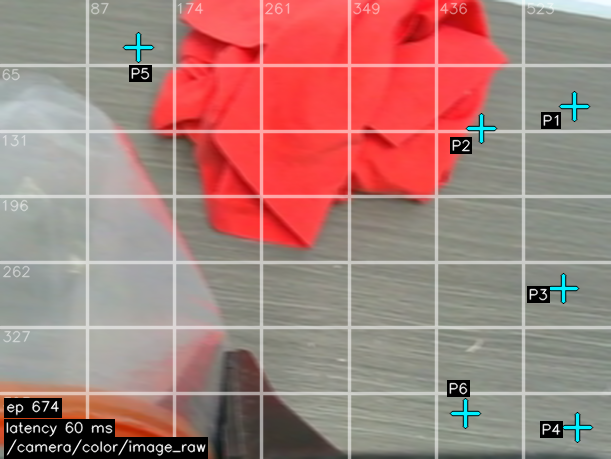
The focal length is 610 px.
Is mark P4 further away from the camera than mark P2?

No.

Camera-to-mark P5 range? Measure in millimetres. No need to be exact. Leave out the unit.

465

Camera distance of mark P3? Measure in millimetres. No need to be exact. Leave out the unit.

434

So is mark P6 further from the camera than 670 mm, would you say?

No.

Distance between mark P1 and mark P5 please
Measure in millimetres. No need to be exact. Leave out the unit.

339

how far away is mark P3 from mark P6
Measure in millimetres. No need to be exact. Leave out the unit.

117

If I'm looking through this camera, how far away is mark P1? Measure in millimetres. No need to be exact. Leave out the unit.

510

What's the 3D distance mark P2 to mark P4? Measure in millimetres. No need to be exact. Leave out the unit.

222

